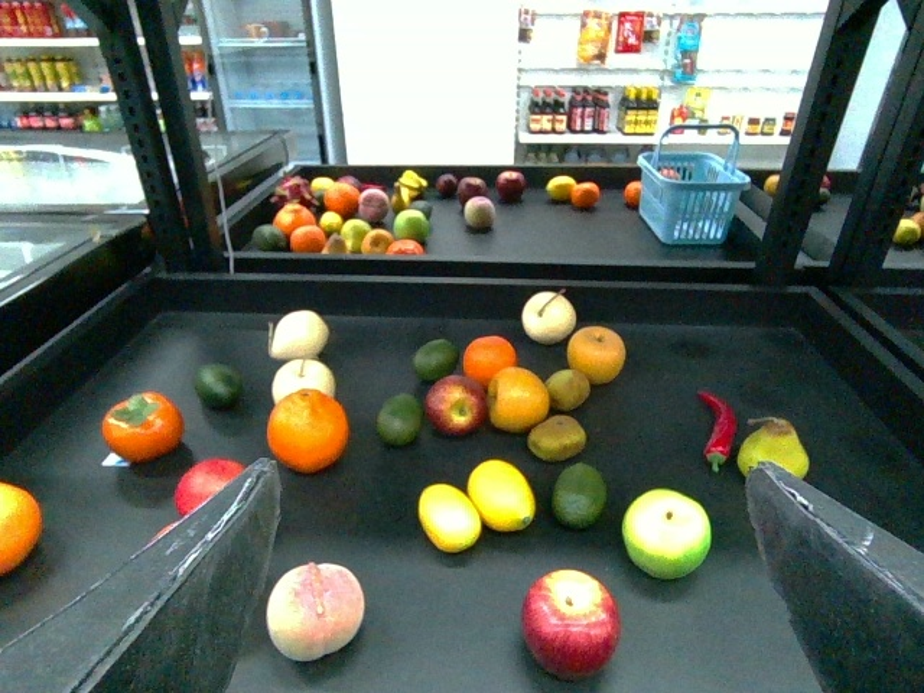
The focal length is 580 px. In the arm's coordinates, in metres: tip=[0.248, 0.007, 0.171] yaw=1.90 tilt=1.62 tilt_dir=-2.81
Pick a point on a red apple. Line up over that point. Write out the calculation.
Red apple: pixel (571, 622)
Where the gripper would land: below the picture
Error right in the picture: about 0.070 m
Error up in the picture: about 0.239 m
Picture right, in the arm's axes = (cos(yaw), sin(yaw)) = (cos(1.90), sin(1.90)) = (-0.323, 0.946)
Picture up, in the arm's axes = (-sin(yaw), cos(yaw)) = (-0.946, -0.323)
Move = error right * picture right + error up * picture up = 0.070 * (-0.323, 0.946) + 0.239 * (-0.946, -0.323) = (-0.249, -0.011) m
New position = tip + move = (0.248, 0.007) + (-0.249, -0.011) = (-0.001, -0.004) m
Length of the move = sqrt((-0.249)^2 + (-0.011)^2) = 0.249 m
Lined up to begin with (within 0.02 m)? 0.249 >= 0.02, so no
